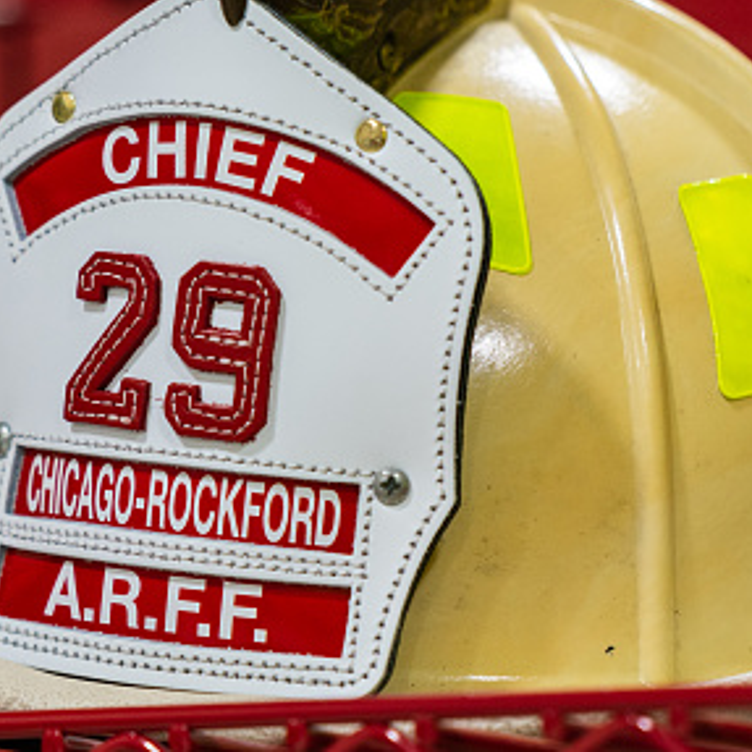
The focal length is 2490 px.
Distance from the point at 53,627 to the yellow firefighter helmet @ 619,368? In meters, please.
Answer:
Roughly 0.166 m
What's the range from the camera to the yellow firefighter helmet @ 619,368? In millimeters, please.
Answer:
Roughly 649 mm
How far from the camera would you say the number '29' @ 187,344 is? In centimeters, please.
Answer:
Roughly 65.1 cm
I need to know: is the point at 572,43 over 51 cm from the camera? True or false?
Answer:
True
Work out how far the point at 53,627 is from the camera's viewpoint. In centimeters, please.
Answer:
Roughly 66.8 cm
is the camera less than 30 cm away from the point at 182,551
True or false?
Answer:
False
